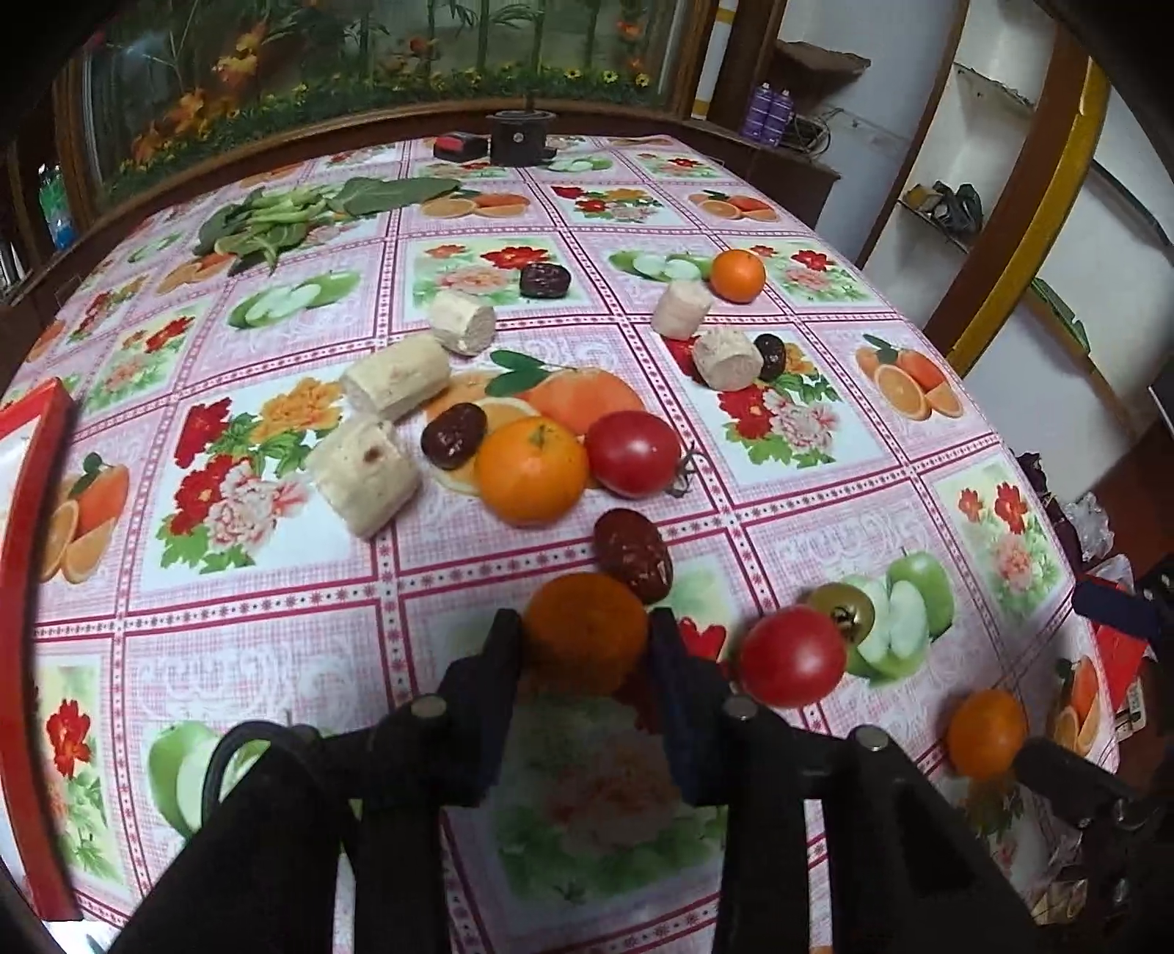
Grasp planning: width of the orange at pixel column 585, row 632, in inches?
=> about 1.2 inches
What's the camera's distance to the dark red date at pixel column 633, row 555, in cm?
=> about 12.9 centimeters
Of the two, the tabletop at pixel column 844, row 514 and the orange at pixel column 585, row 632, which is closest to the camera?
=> the orange
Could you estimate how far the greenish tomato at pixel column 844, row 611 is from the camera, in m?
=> about 0.124 meters
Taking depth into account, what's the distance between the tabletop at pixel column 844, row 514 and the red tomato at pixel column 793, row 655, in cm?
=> about 9.0 centimeters
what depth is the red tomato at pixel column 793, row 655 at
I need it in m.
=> about 0.110 meters
